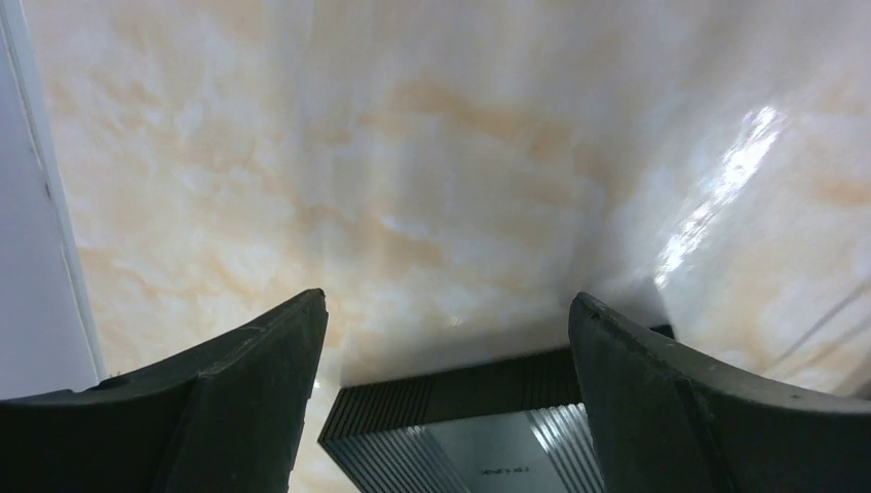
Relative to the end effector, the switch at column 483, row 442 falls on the right.
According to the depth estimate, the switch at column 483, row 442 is 16cm from the camera.
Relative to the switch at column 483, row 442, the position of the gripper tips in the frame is higher.
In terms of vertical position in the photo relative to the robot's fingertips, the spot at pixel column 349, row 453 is further down.
